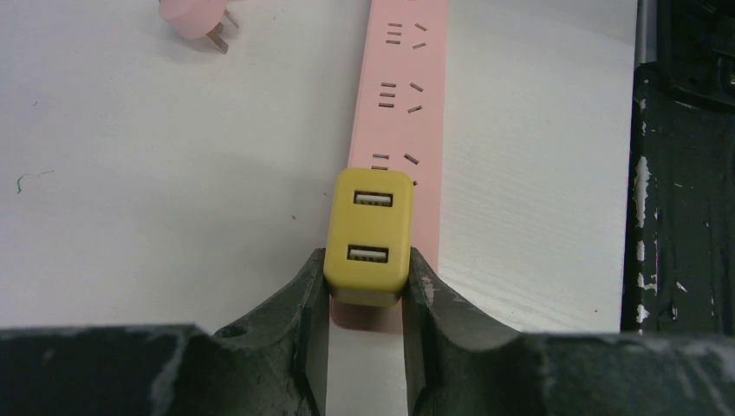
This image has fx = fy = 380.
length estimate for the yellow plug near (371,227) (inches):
1.7
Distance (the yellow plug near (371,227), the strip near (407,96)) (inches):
3.8
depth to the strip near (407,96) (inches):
7.3
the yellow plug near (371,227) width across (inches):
1.0
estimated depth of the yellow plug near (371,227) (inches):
4.5
